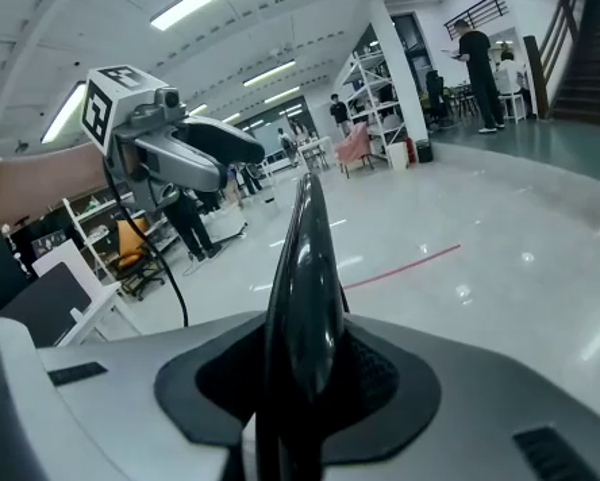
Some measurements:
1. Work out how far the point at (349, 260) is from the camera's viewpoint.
~165.9cm
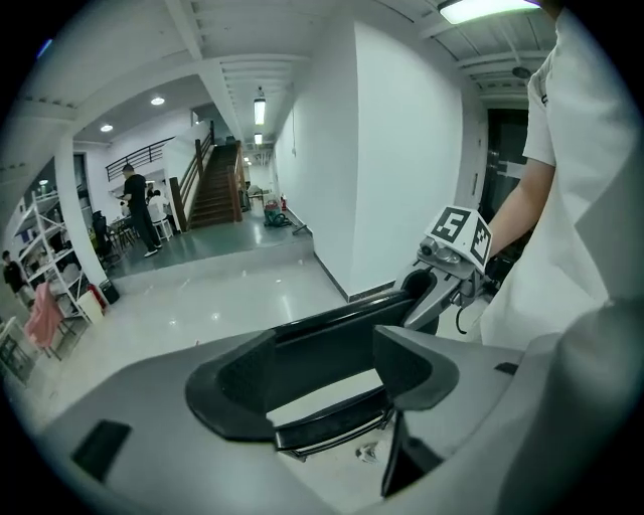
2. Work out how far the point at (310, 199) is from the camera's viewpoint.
~202.3cm
